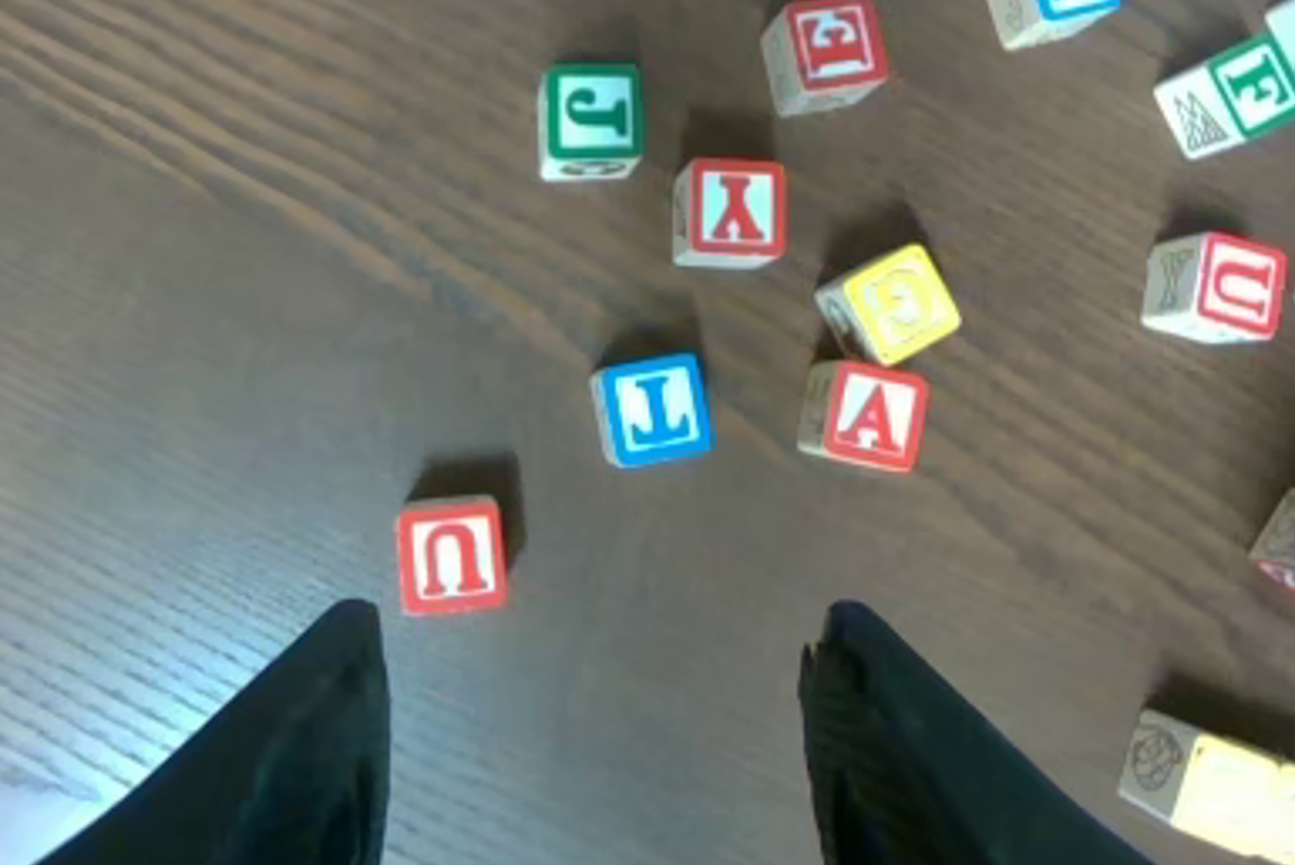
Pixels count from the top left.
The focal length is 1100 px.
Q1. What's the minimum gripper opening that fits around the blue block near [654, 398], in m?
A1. 0.032 m

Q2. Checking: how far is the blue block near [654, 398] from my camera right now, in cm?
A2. 33.3 cm

